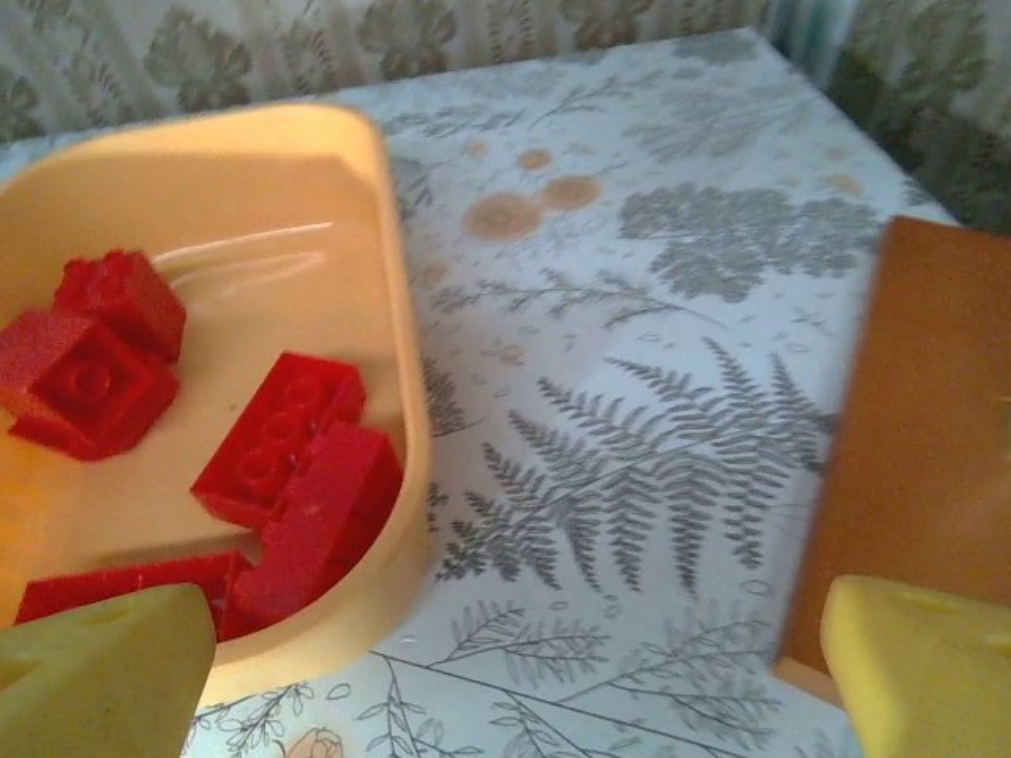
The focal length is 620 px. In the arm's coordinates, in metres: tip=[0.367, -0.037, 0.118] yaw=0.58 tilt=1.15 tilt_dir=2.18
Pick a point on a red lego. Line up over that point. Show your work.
Red lego: at (117, 288)
Where the gripper would land: (543, 746)
Error right in the picture ≈ -0.158 m
Error up in the picture ≈ 0.151 m
Picture right, in the arm's axes = (cos(yaw), sin(yaw)) = (cos(0.58), sin(0.58)) = (0.836, 0.548)
Picture up, in the arm's axes = (-sin(yaw), cos(yaw)) = (-0.548, 0.836)
Move = error right × picture right + error up × picture up = -0.158 × (0.836, 0.548) + 0.151 × (-0.548, 0.836) = (-0.215, 0.040) m
Target = tip + move = (0.367, -0.037) + (-0.215, 0.040) = (0.152, 0.003) m
Length of the move = √((-0.215)² + 0.040²) = 0.219 m
Lined up before the move (within 0.02 m)? 0.219 ≥ 0.02, so no
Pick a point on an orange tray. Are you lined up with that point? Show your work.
Orange tray: at (261, 209)
Where the gripper would land: (543, 746)
Error right in the picture ≈ -0.128 m
Error up in the picture ≈ 0.230 m
Picture right, in the arm's axes = (cos(yaw), sin(yaw)) = (cos(0.58), sin(0.58)) = (0.836, 0.548)
Picture up, in the arm's axes = (-sin(yaw), cos(yaw)) = (-0.548, 0.836)
Move = error right × picture right + error up × picture up = -0.128 × (0.836, 0.548) + 0.230 × (-0.548, 0.836) = (-0.233, 0.122) m
Target = tip + move = (0.367, -0.037) + (-0.233, 0.122) = (0.134, 0.085) m
Length of the move = √((-0.233)² + 0.122²) = 0.263 m
Lined up (within 0.02 m)? 0.263 ≥ 0.02, so no
